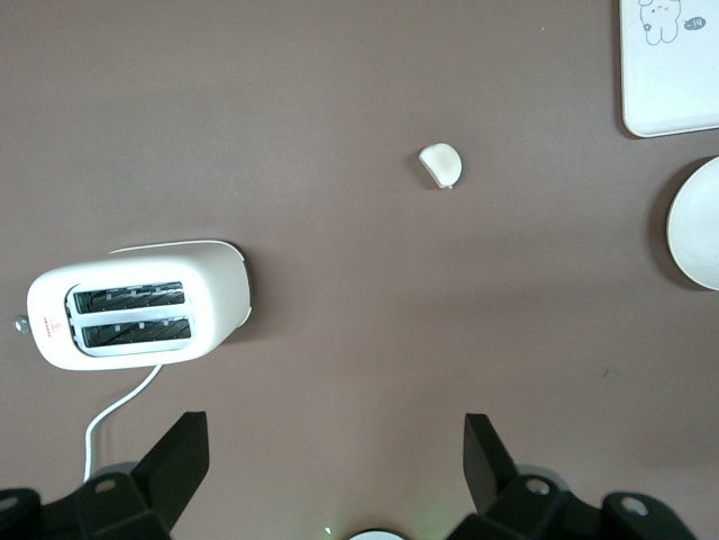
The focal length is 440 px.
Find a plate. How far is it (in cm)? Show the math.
Pixel: (692, 224)
Opposite edges: (693, 174), (693, 279)
Apparent size = 279 − 174 = 105 px
Actual size ≈ 15.1 cm
Distance = focal length × actual size / apparent size = 440 × 15.1 / 105 = 63.3 cm
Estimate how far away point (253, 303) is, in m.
0.652
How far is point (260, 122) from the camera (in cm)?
60.7
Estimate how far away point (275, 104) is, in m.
0.603
